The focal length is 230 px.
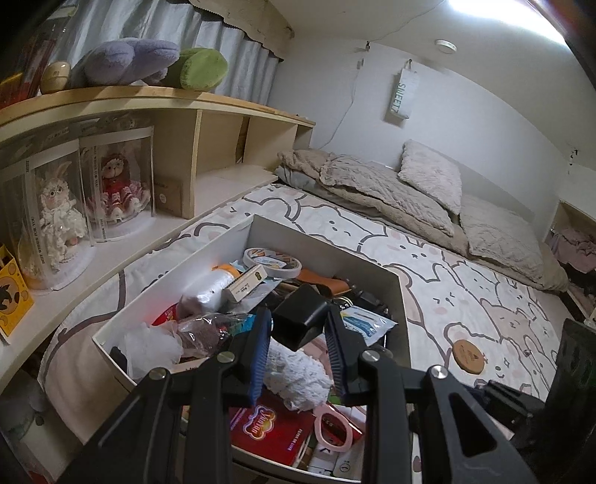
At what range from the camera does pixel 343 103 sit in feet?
3.61

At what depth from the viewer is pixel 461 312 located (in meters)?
0.49

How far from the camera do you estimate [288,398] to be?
145 mm

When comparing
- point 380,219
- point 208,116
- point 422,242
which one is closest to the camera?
point 208,116

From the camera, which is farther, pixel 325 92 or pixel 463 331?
pixel 325 92

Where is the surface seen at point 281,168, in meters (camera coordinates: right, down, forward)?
(-0.062, -0.378, 0.944)

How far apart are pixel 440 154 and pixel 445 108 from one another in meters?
0.30

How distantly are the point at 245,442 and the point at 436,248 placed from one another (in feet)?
3.09

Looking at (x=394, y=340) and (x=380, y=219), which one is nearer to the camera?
(x=394, y=340)

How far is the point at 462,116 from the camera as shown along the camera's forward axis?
0.89 metres

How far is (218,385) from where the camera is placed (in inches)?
2.46

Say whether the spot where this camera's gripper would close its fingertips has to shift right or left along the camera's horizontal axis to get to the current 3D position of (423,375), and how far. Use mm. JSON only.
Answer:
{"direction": "right", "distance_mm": 48}

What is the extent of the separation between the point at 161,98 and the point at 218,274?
0.29 meters

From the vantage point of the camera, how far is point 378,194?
34.92 inches

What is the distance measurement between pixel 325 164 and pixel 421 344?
0.81 metres

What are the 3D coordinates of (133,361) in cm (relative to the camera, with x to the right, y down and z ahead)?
(-12.1, 7.9, 12.5)

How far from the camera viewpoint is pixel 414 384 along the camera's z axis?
6.4cm

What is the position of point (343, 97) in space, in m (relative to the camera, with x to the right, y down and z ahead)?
(0.277, -0.920, 1.081)

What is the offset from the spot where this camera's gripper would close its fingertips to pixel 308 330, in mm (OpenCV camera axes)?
(6, 0, -26)

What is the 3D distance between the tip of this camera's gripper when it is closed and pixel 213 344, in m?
0.10

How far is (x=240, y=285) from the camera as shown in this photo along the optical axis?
0.26 meters

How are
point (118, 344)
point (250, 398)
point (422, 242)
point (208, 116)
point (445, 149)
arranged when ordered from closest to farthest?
point (250, 398)
point (118, 344)
point (208, 116)
point (422, 242)
point (445, 149)

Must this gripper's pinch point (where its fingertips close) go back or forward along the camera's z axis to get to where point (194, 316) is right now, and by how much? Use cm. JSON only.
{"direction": "forward", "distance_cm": 7.0}

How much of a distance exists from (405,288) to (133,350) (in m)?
0.58

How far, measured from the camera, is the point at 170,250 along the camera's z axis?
39.0 cm

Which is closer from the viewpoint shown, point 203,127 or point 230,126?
point 203,127
